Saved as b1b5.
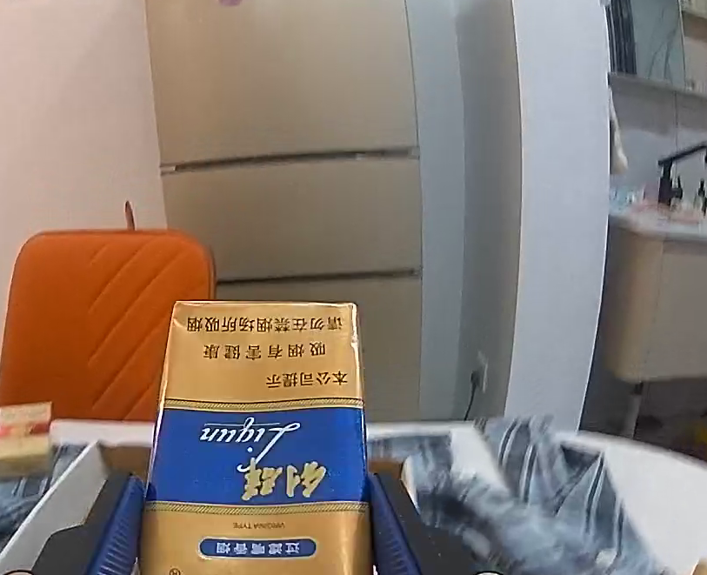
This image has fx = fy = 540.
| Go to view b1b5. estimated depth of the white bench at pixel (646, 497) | 36.6cm. |
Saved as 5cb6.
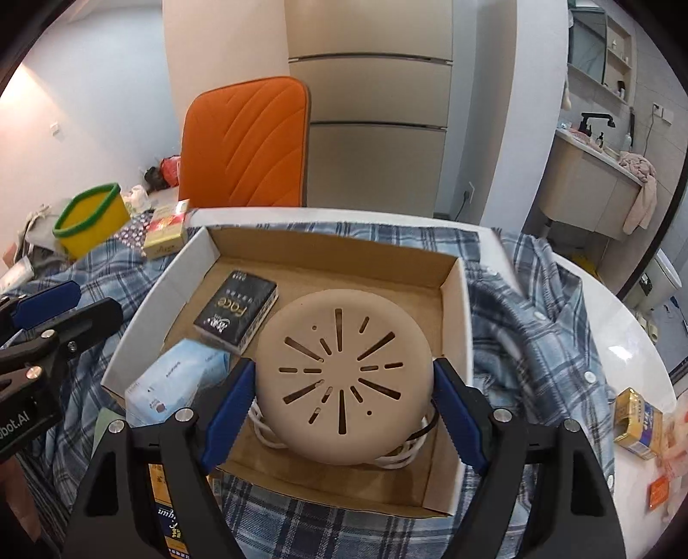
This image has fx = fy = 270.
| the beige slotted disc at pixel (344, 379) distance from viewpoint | 10.3cm. |
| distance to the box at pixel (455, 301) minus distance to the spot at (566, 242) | -122.3cm. |
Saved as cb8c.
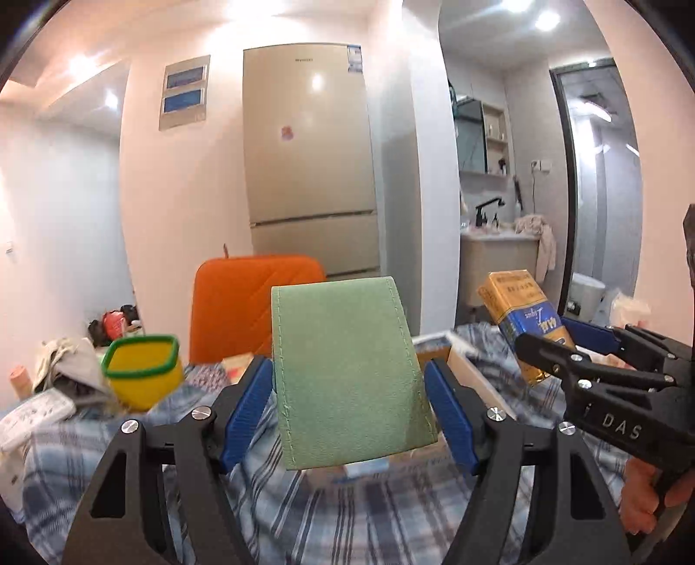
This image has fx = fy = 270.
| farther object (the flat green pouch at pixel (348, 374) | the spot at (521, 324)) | The spot at (521, 324). |
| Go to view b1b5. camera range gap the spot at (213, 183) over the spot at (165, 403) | 89.3cm. |
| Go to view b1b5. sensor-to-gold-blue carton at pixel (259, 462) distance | 11.6cm. |
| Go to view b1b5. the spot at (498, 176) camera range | 129.6cm. |
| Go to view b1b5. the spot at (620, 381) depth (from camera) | 170.8cm. |
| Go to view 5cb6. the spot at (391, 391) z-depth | 9.9cm. |
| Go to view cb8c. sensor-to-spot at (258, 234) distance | 97.6cm. |
